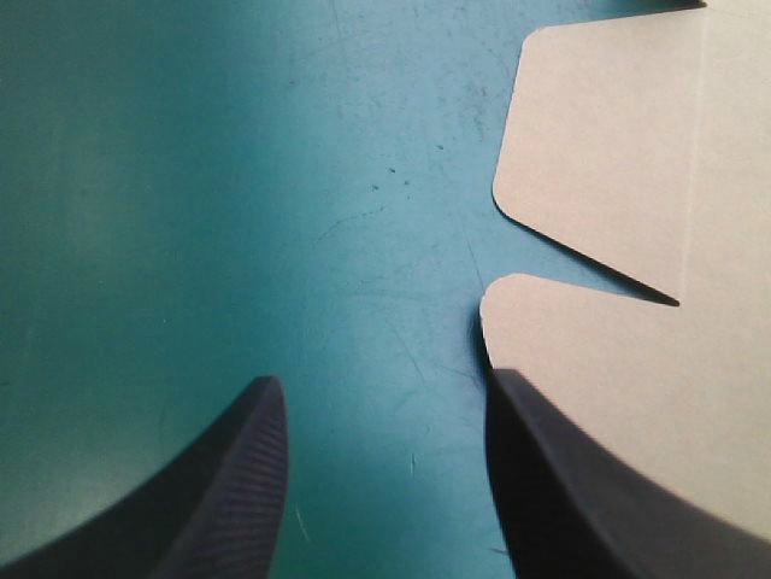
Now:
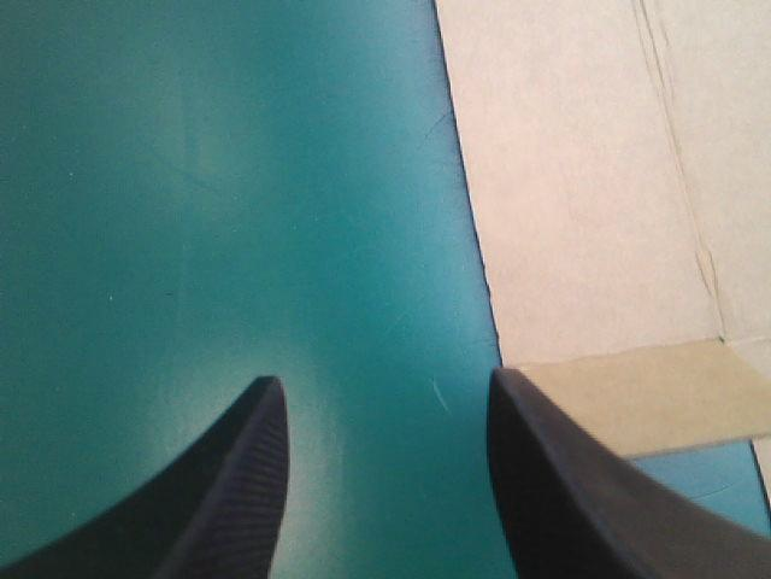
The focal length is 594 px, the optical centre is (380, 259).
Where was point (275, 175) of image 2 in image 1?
[151, 261]
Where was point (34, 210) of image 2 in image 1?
out of view
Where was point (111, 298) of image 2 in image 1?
out of view
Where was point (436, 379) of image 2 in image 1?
[300, 504]
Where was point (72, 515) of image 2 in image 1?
out of view
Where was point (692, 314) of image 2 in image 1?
hidden
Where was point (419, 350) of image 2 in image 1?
hidden
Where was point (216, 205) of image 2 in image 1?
[77, 287]
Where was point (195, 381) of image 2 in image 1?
[16, 491]
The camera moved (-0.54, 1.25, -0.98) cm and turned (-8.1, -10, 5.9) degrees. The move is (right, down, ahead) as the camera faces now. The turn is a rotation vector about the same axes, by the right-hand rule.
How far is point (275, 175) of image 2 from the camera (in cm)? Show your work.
Match in image 1: (151, 261)
Lens distortion: small
With the camera's turn undone = (151, 261) rotated by (8.1, 10, -5.9) degrees = (260, 196)
Shift in y = 196 − 175 = 21 px
Pixels from centre = 196 − 259 = -63 px
Depth = (focal length × move down − pixels from centre × move ahead) / shift = (594 × 1.25 − (-63) × (-0.98)) / 21 = (742.5 − 61.74) / 21 = 680.76 / 21 = 32.4 cm
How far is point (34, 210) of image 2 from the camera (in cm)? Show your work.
Match in image 1: out of view, so can't triangulate
Depth by eye ≈ 35.2 cm
